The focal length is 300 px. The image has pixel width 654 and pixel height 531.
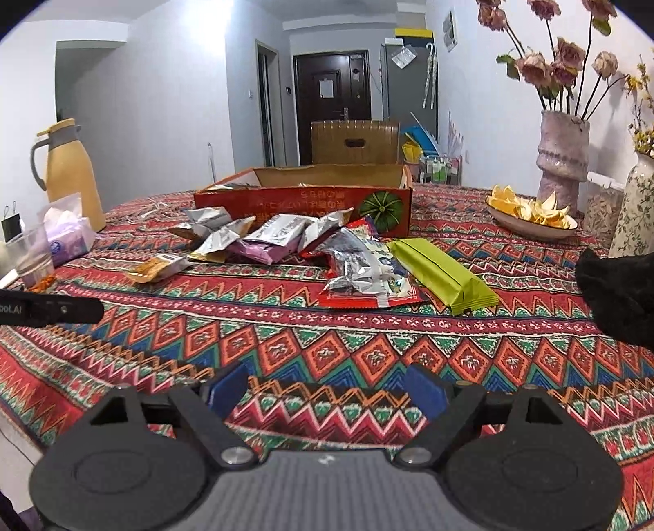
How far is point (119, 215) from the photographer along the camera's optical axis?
67.8 centimetres

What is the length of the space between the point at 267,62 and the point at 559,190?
13.721 ft

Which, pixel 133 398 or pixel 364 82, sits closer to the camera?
pixel 133 398

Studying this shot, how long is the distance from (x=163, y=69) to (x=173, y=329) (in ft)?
11.09

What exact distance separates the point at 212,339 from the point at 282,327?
59 mm

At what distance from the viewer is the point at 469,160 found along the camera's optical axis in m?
1.61

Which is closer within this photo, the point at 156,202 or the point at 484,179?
the point at 156,202

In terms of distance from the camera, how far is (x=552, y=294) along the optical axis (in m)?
0.26

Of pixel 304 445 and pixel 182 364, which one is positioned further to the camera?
pixel 182 364

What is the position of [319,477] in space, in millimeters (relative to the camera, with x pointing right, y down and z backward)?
(-2, 34, -49)

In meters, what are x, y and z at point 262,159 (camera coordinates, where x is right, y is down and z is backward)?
(-0.794, -1.633, -3.334)

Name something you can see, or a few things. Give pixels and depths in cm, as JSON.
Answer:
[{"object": "green bar pack", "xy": [444, 274], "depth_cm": 26.6}, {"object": "red-trimmed foil bag", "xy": [368, 278], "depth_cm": 26.5}]

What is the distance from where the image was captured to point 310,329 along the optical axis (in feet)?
0.79

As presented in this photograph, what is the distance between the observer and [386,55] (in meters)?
2.24

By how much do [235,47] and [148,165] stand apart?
62.44 inches

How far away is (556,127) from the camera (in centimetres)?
42.5

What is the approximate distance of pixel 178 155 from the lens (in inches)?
103.87

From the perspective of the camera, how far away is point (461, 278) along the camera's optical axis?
0.827 feet
